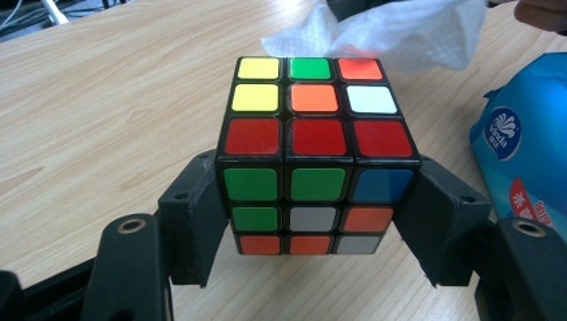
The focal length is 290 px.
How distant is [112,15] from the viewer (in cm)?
32.9

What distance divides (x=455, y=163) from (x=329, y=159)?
0.563 feet

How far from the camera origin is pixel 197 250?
0.07m

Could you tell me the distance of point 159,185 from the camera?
0.19 m

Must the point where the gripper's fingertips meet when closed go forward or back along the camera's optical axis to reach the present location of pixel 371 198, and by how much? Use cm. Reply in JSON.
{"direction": "back", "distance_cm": 3.4}

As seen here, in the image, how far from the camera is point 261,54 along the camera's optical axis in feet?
0.92

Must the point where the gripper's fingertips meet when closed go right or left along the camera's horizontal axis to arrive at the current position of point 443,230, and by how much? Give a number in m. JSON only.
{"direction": "right", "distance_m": 0.026}

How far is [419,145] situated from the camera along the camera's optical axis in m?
0.21

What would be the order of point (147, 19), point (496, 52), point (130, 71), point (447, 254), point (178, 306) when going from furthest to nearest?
point (147, 19) → point (496, 52) → point (130, 71) → point (178, 306) → point (447, 254)

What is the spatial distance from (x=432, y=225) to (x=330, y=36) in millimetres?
115

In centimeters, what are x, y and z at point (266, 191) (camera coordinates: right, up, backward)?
(-0.5, -0.8, -7.9)

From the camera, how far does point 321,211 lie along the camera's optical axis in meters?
0.09

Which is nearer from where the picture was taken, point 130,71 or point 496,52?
point 130,71

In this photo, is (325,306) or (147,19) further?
(147,19)

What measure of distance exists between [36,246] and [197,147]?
10.9 cm

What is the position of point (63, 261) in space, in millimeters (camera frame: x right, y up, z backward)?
(-124, -57, -162)

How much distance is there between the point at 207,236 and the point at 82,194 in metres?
0.16

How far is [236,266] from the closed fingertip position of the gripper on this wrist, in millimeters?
78

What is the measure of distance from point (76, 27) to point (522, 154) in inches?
16.24

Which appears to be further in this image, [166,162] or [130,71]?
[130,71]

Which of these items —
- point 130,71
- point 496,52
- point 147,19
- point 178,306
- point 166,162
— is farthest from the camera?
point 147,19

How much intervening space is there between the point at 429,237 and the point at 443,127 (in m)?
0.18

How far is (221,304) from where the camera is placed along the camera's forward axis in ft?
0.49

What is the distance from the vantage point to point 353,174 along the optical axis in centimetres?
7.4

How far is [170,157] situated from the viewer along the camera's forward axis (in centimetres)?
20.6

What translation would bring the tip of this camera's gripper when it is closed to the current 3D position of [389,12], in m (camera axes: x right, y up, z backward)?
(0.035, 0.070, -0.008)

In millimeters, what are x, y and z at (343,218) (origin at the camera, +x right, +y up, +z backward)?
(18, -17, -87)
